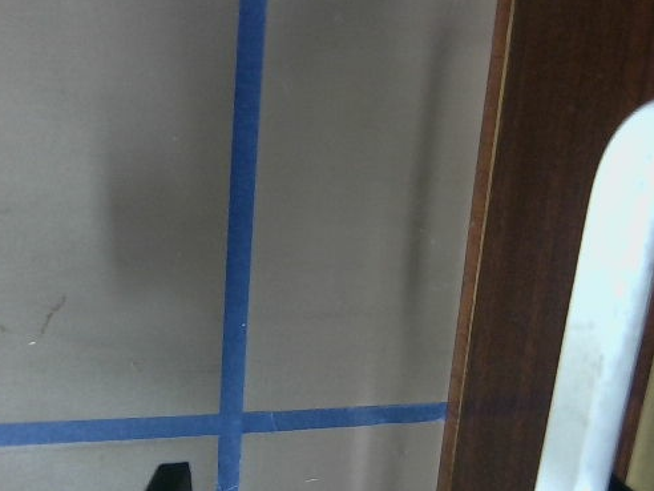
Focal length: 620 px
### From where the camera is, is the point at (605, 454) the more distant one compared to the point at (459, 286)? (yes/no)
no

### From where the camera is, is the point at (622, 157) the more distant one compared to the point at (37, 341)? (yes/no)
no

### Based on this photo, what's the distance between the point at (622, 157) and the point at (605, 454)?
5.9 cm

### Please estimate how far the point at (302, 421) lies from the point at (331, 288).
6.6 cm

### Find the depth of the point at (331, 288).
27.6 cm

